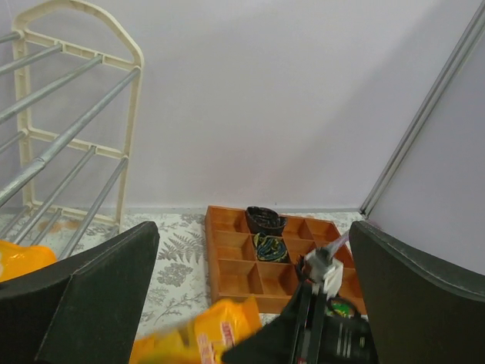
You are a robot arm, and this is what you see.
Input: How far apart sideways are the gripper tips and the orange bag seen at (x=192, y=344), and in what direction? No need to be exact.
Output: Left by 7 centimetres.
Input: please estimate depth for the orange bag seen at (x=192, y=344)
No need to be exact.
Output: Approx. 36 centimetres.
